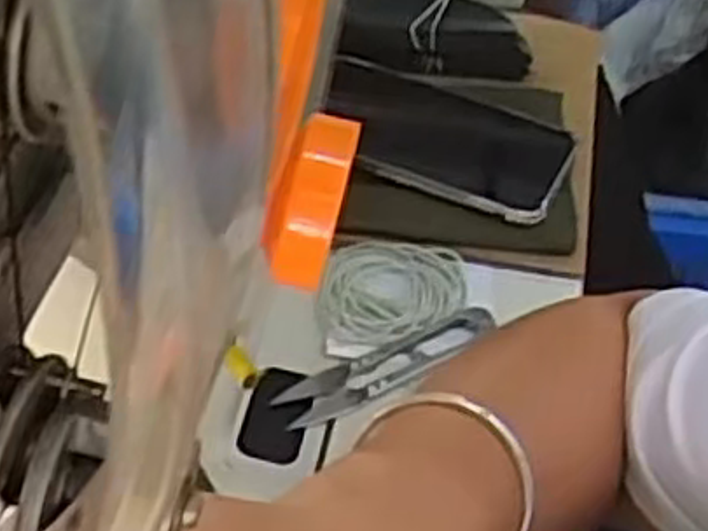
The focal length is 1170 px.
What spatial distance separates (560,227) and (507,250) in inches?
1.24

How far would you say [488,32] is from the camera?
0.716m

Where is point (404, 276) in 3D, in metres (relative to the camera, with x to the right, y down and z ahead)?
(0.027, 0.006, 0.611)

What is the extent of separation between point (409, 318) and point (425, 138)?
13.7cm

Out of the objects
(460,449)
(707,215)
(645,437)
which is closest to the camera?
(460,449)

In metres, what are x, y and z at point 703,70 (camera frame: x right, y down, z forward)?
(0.366, -0.204, 1.212)

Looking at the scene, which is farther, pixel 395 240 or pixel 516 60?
pixel 516 60

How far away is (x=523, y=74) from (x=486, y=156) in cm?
7.4

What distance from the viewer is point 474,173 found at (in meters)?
0.680

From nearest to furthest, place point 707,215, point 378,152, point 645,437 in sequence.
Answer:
point 645,437, point 378,152, point 707,215

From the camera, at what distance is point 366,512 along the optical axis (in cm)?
31.1

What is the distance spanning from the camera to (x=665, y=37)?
1218mm

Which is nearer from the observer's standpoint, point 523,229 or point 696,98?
point 523,229

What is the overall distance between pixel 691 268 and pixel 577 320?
0.513 m

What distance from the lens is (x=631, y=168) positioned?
3.736 feet

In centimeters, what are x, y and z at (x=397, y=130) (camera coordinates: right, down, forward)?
(2.6, -7.8, 67.8)

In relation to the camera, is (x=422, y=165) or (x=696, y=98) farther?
(x=696, y=98)

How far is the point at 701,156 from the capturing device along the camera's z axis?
1.160m

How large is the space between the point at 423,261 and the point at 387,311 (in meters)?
0.044

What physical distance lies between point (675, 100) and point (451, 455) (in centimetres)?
91.3

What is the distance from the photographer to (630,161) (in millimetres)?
1142

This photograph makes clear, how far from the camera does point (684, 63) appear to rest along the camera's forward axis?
4.034 feet

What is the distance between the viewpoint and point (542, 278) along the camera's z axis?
613mm
